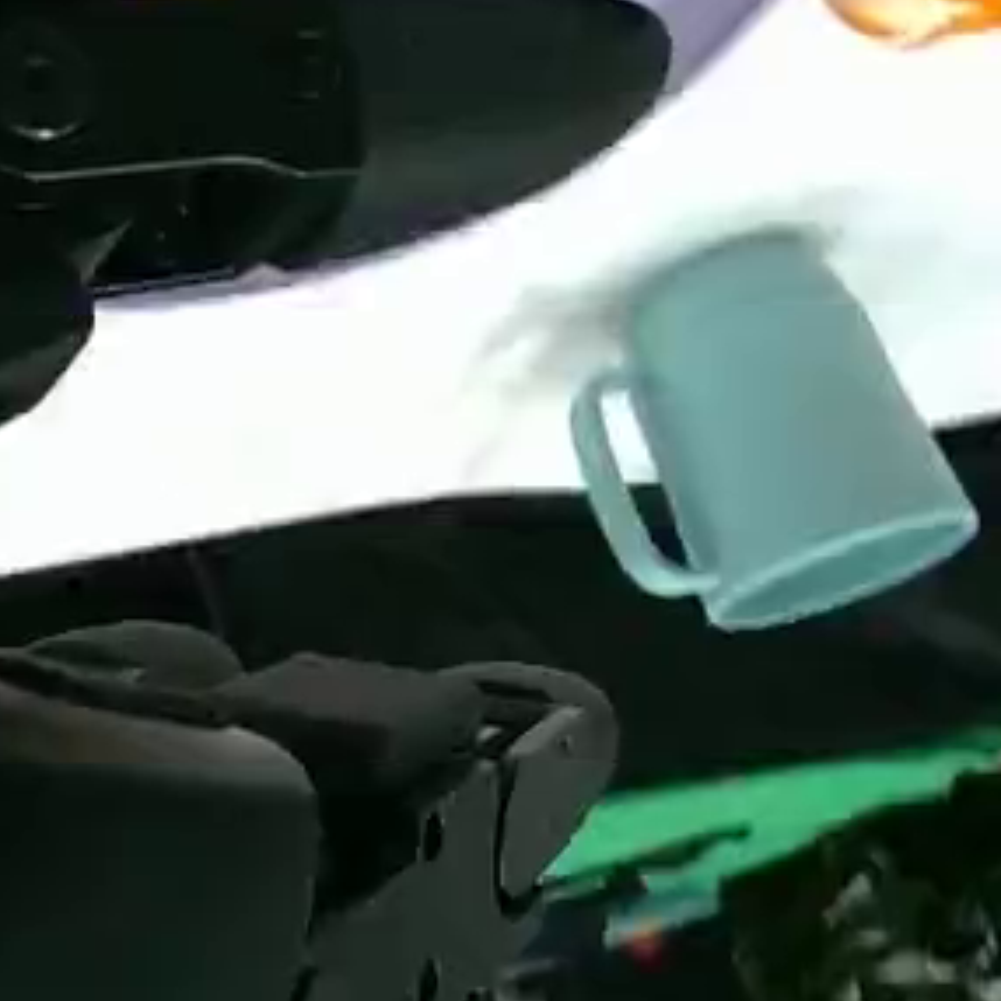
- Does the mug at (810, 481) measure less than 6 centimetres from side to side?
1) No 2) Yes
- 1
- What's the depth of the mug at (810, 481) in this frame?
1) 24.8 centimetres 2) 54.2 centimetres 3) 36.7 centimetres 4) 16.8 centimetres
- 3
